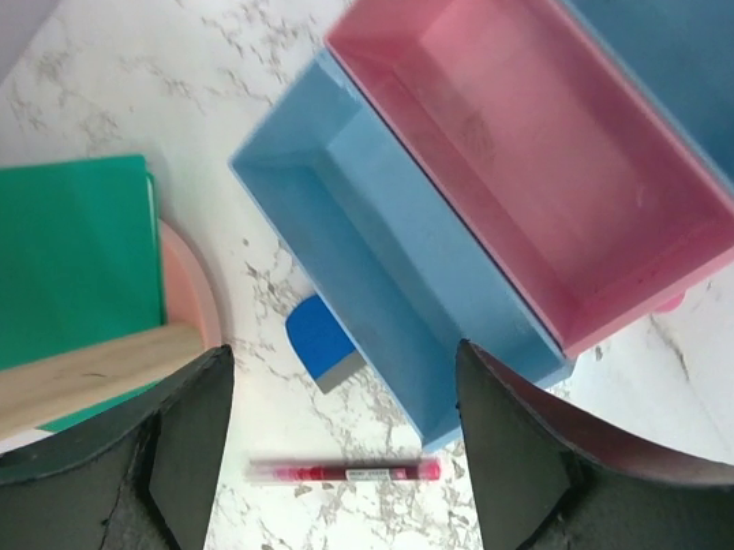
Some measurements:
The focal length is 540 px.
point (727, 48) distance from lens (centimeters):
23.1
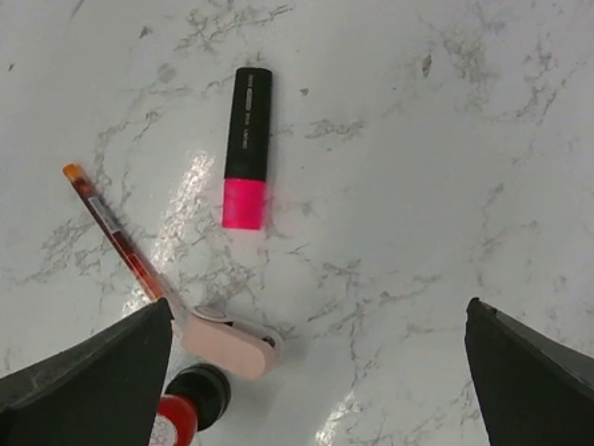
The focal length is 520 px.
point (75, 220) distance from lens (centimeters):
37.6
